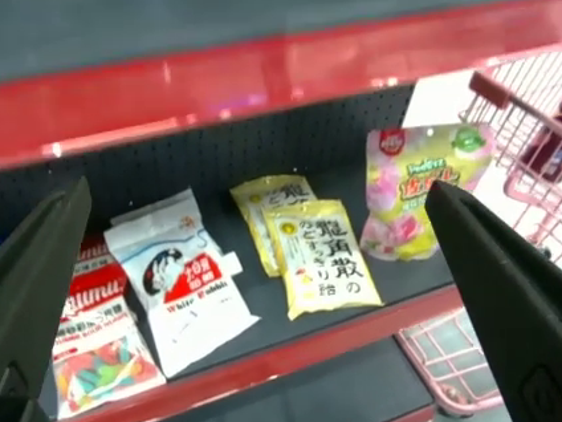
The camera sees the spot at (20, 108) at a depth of 20.3 centimeters.
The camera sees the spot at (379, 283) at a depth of 64.9 centimeters.
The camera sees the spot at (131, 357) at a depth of 51.3 centimeters.
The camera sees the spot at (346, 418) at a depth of 89.4 centimeters.
